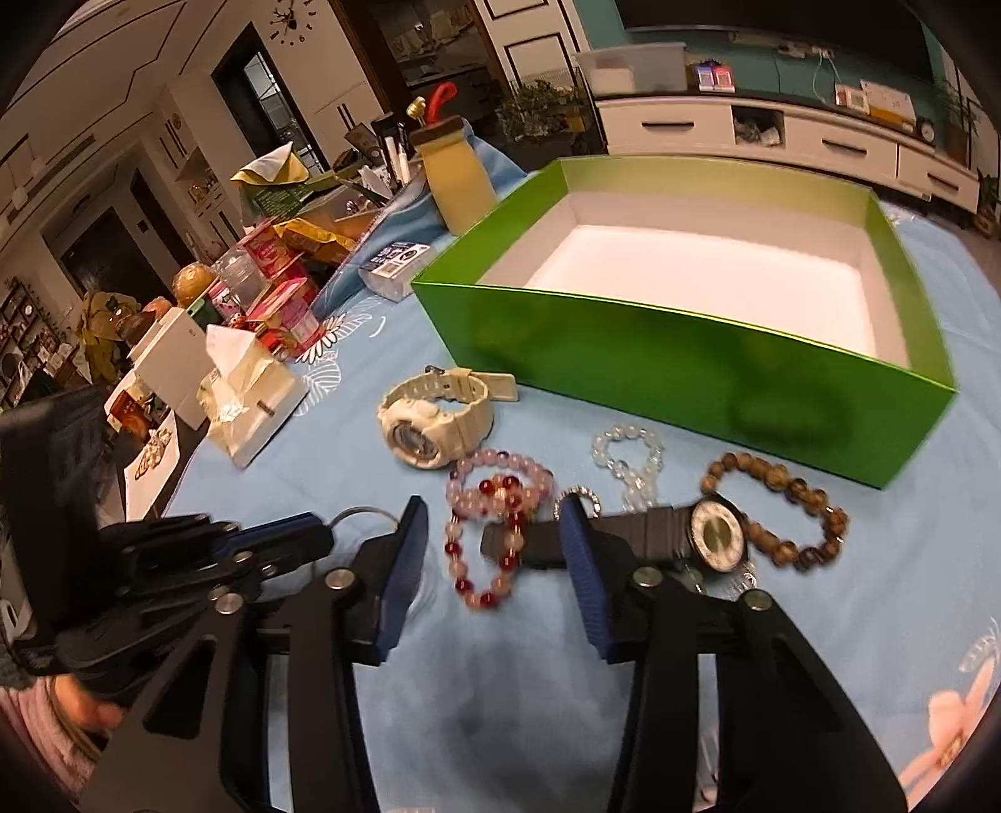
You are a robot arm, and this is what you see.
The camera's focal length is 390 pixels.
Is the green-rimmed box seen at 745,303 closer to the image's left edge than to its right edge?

No

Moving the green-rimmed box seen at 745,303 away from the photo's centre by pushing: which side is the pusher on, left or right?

Left

